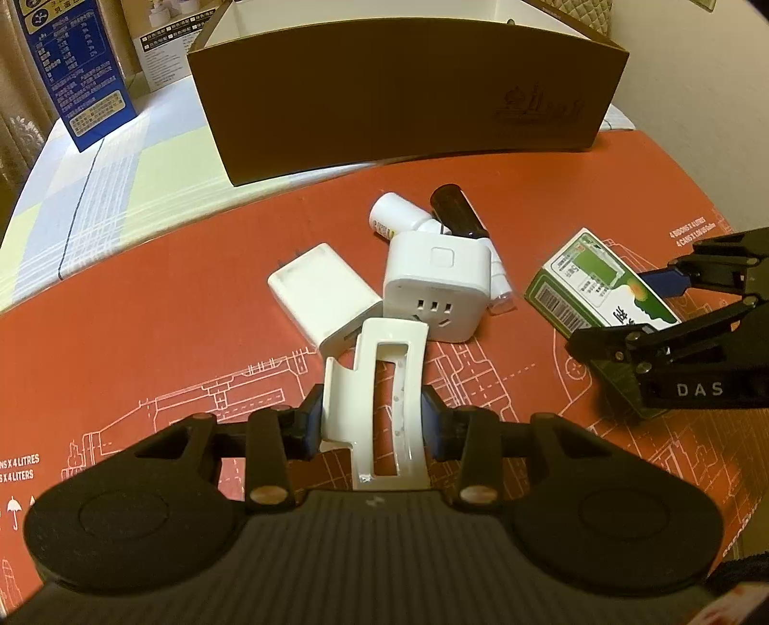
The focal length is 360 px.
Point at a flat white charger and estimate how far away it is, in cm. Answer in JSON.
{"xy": [322, 293], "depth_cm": 18.0}
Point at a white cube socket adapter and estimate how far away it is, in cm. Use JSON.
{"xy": [438, 284], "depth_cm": 14.7}
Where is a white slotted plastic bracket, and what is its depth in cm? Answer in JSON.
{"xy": [385, 385], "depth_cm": 17.6}
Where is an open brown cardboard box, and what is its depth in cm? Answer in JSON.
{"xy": [409, 101], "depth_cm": 22.3}
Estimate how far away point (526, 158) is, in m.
0.280
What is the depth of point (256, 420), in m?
0.093
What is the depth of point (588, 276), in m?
0.175
